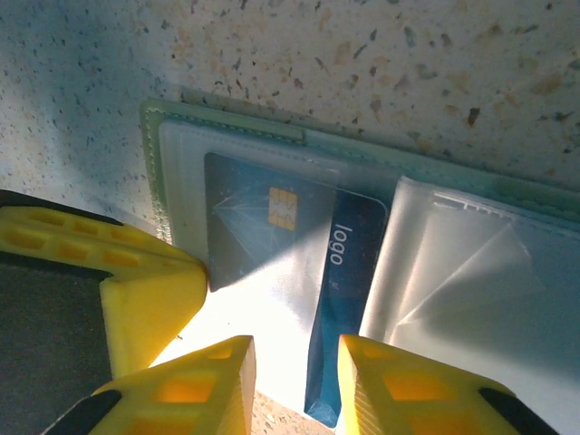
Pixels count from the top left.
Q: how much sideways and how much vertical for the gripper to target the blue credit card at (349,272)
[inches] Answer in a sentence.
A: It needs 0.5 inches to the right and 0.8 inches up.
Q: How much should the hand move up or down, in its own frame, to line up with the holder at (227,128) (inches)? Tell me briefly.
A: 2.0 inches up in the tool frame.
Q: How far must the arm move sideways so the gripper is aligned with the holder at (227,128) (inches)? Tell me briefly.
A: 0.8 inches to the left, approximately.
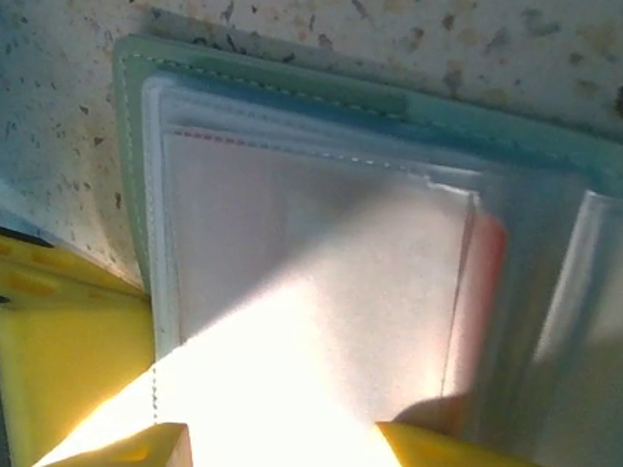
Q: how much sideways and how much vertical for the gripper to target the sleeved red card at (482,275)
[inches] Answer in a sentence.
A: It needs 1.0 inches to the right and 1.4 inches up.
